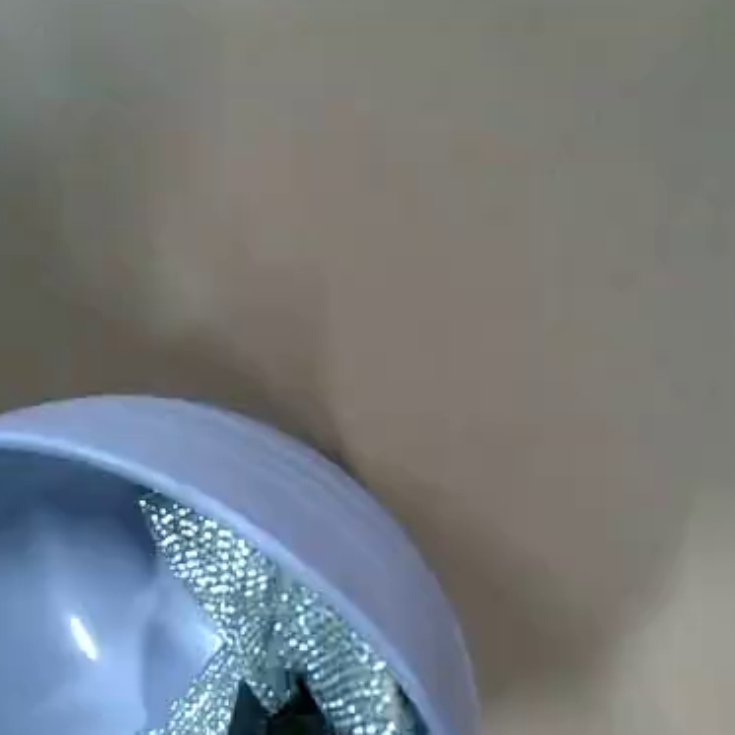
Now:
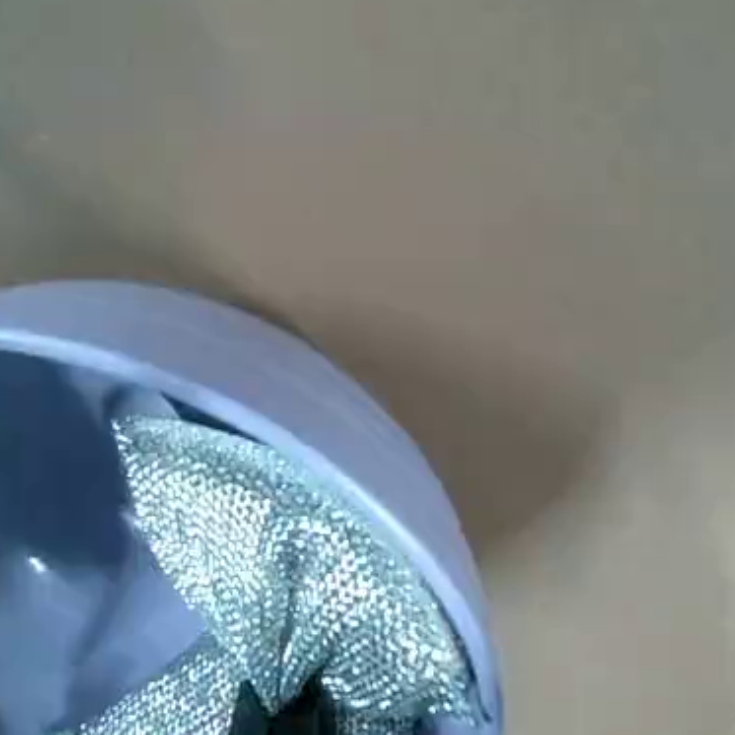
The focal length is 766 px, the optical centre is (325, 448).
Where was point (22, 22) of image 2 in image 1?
[177, 105]
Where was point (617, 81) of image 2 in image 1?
[650, 321]
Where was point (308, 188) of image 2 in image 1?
[374, 316]
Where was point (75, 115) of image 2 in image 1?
[194, 191]
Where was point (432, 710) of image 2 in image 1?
out of view
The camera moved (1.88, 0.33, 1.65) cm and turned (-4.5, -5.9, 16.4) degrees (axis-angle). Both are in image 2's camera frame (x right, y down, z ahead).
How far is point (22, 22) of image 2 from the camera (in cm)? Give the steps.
In image 1: (177, 105)
Lens distortion: small
Without the rotation = (177, 105) rotated by (4.5, 5.9, -16.4) degrees = (152, 85)
Shift in x = 152 - 22 = 130 px
Pixels from centre = 152 - 325 = -173 px
Depth = (focal length * move right - pixels from centre * move ahead) / shift = (766 * 1.88 - (-173) * 1.65) / 130 = (1440.08 - (-285.45)) / 130 = 1725.53 / 130 = 13.3 cm
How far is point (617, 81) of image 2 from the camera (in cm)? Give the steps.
In image 1: (650, 321)
Lens distortion: small
Without the rotation = (650, 321) rotated by (4.5, 5.9, -16.4) degrees = (692, 146)
Shift in x = 692 - 617 = 75 px
Pixels from centre = 692 - 325 = 367 px
Depth = (focal length * move right - pixels from centre * move ahead) / shift = (766 * 1.88 - 367 * 1.65) / 75 = (1440.08 - 605.55) / 75 = 834.53 / 75 = 11.1 cm
